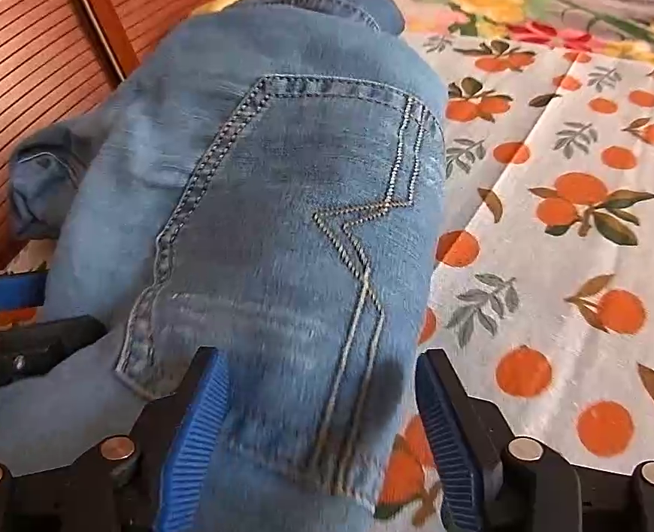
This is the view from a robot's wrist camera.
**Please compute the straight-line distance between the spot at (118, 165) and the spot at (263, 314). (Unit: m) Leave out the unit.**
0.094

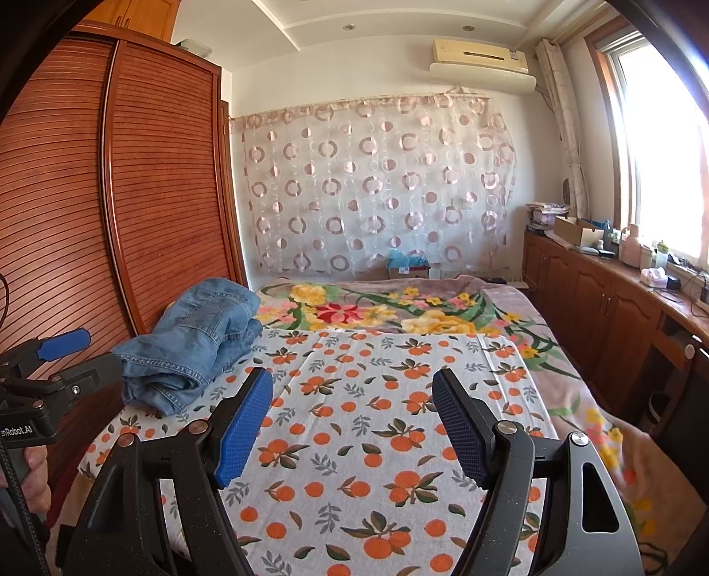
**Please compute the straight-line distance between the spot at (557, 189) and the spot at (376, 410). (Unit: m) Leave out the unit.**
2.255

